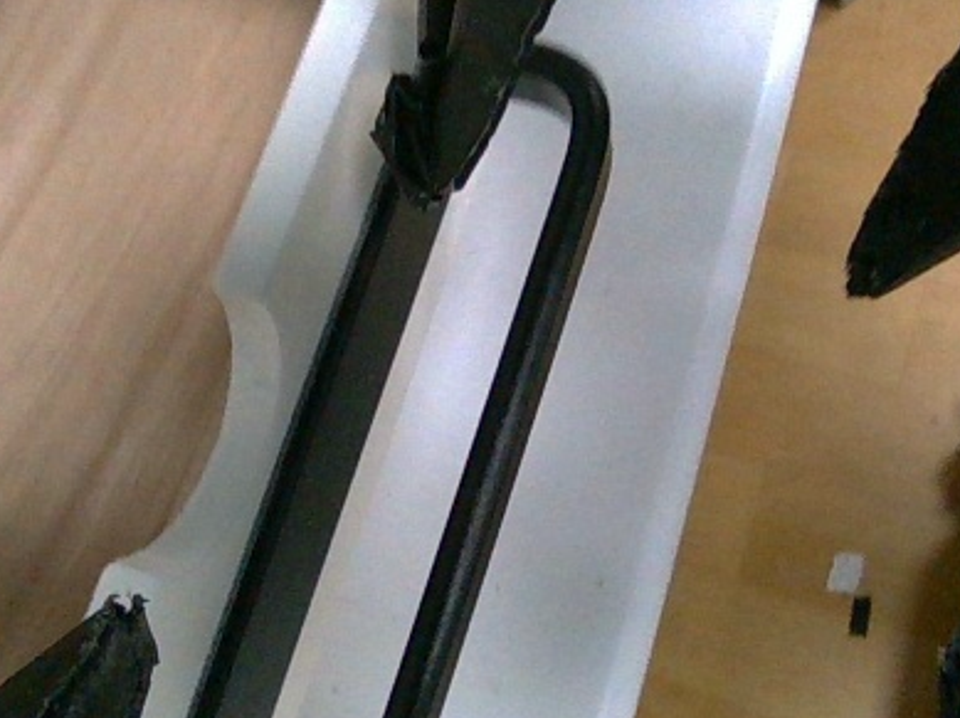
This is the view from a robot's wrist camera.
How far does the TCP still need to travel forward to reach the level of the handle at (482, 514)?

About 4.8 centimeters along the axis.

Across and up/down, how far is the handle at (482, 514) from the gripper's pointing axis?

Go 0.2 centimeters to the left and 2.3 centimeters down.

